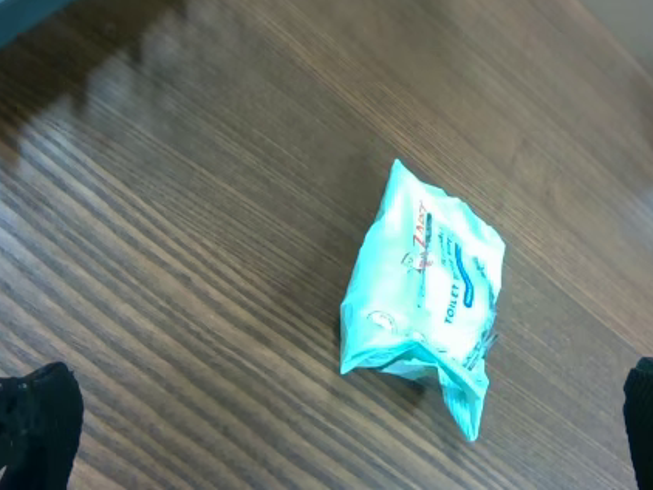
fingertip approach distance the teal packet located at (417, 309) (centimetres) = 10.1
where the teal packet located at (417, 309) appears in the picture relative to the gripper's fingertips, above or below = above
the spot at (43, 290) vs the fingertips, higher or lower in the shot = higher
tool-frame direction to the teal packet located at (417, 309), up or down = down
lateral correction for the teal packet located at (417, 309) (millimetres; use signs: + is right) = 22
